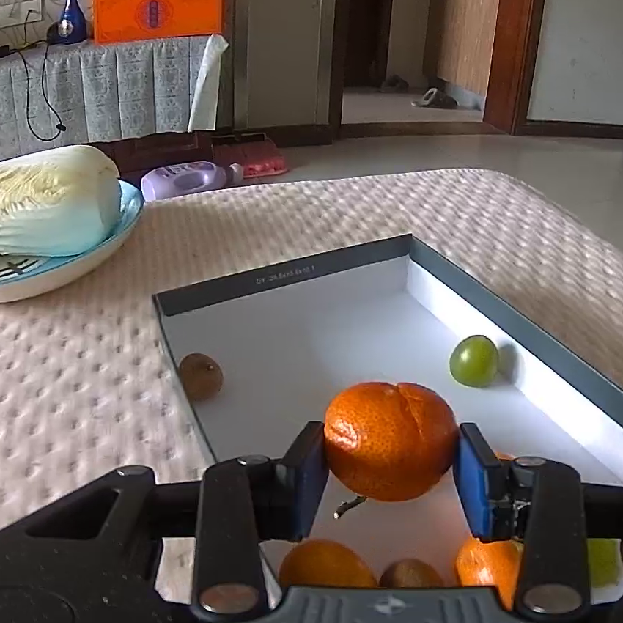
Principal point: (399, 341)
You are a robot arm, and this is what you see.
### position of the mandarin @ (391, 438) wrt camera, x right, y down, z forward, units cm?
(0.0, 3.3, 13.4)

